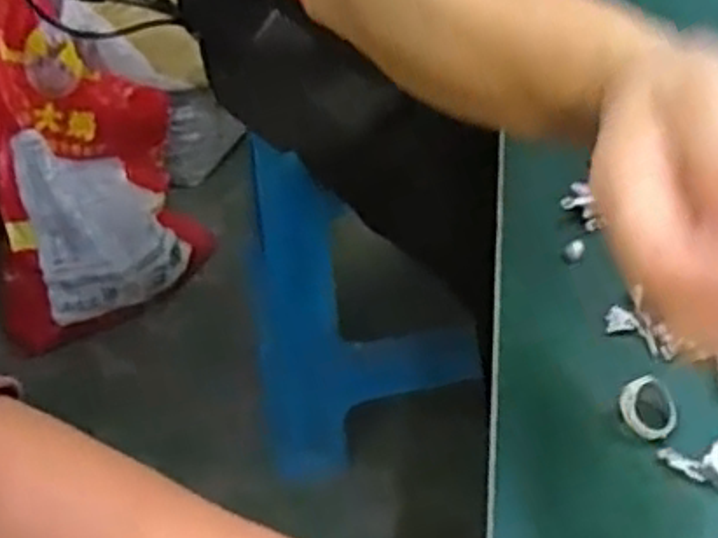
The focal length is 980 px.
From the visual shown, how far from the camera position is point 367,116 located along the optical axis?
2.874 ft

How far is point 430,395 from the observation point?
1207mm

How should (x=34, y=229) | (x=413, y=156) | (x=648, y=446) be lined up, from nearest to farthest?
1. (x=648, y=446)
2. (x=413, y=156)
3. (x=34, y=229)

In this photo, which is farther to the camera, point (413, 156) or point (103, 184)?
point (103, 184)

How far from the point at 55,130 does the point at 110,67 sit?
0.429 ft

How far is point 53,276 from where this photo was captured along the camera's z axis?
147.7cm

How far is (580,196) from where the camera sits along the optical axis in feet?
1.676

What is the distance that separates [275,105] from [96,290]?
0.713 m

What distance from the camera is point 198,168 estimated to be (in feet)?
5.815

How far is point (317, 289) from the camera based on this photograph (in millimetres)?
1189

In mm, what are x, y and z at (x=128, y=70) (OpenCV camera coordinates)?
(-364, -314, 1600)

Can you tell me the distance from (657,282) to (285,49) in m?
0.588

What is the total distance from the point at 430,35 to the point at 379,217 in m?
0.547

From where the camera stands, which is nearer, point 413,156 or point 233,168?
point 413,156

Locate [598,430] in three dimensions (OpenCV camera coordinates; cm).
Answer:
(10.2, 6.9, 41.2)

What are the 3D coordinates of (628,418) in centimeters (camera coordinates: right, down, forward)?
(11.2, 6.2, 40.2)

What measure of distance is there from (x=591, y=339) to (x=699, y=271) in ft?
0.569

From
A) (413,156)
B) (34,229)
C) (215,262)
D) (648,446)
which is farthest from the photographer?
(215,262)

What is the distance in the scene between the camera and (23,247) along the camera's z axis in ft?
4.884

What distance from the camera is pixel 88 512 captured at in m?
0.307

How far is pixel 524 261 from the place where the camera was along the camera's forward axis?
49.7 cm

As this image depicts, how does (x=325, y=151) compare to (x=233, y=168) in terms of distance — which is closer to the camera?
(x=325, y=151)

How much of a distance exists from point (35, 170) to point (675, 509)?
1.304 m
